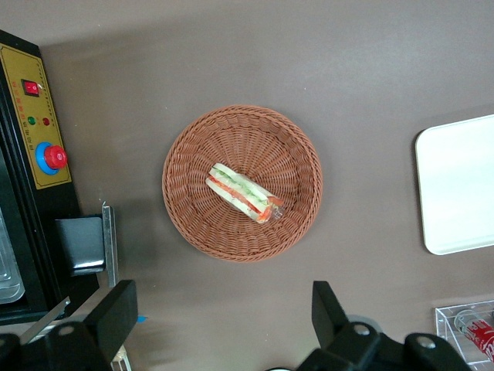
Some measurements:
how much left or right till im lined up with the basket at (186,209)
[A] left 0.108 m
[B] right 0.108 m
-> [A] left 0.108 m
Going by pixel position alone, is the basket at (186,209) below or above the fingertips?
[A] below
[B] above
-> [B] above
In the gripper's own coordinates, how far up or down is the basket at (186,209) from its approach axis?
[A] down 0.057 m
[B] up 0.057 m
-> [A] down 0.057 m
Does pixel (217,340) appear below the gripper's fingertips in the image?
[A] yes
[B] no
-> [A] yes
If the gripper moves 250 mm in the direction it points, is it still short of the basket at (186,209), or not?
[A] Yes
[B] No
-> [A] Yes
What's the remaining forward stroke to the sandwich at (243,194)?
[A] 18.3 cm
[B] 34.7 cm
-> [B] 34.7 cm
